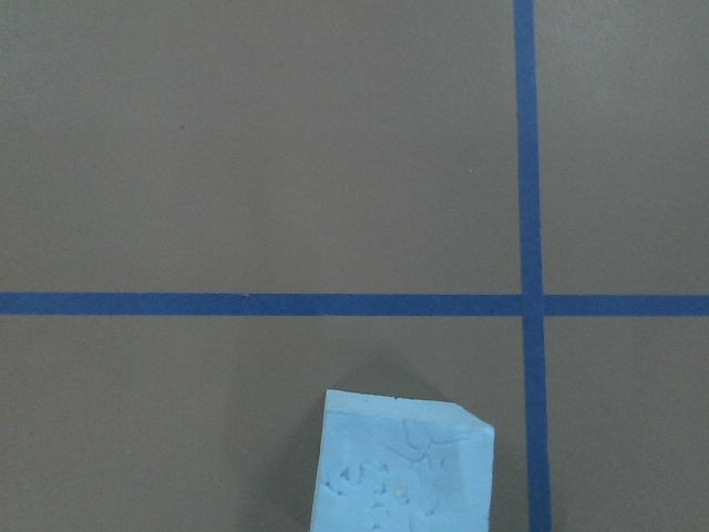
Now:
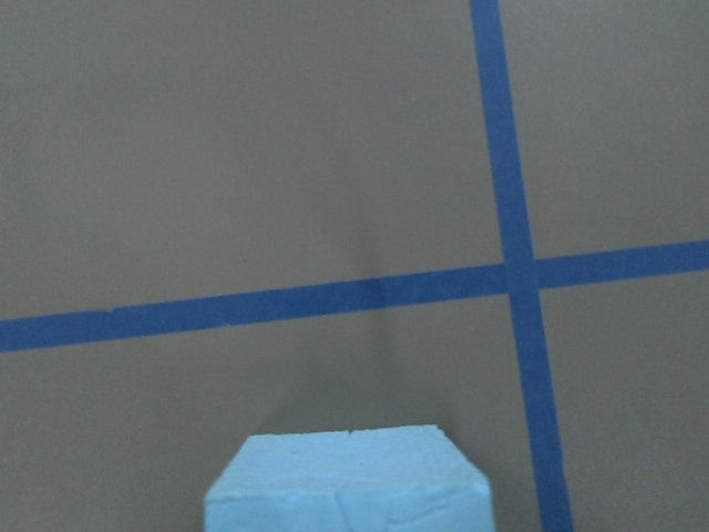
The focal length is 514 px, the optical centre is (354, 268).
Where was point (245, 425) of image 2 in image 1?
[329, 384]
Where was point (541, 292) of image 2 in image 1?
[545, 317]
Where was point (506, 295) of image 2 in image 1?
[520, 317]
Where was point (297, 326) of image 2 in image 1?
[372, 321]
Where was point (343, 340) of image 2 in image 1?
[403, 335]
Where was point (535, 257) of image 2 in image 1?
[544, 293]
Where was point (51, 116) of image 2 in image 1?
[219, 157]
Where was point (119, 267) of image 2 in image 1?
[255, 266]
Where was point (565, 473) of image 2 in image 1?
[548, 447]
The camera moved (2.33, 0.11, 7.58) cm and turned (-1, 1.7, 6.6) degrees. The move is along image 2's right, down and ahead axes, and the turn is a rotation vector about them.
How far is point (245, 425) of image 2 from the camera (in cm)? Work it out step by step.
In image 1: (329, 384)
Lens distortion: small
Without the rotation = (329, 384) rotated by (1, -1.7, -6.6) degrees = (327, 378)
Shift in x = 327 − 245 = 82 px
Pixels from centre = 327 − 354 = -27 px
Depth = (focal length × move right − pixels from centre × move ahead) / shift = (514 × 2.33 − (-27) × 7.58) / 82 = (1197.62 − (-204.66)) / 82 = 1402.28 / 82 = 17.1 cm
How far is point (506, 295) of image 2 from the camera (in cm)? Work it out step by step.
In image 1: (520, 317)
Lens distortion: small
Without the rotation = (520, 317) rotated by (1, -1.7, -6.6) degrees = (507, 289)
Shift in y = 289 − 295 = -6 px, too small to triangulate
Depth by eye ≈ 17.5 cm
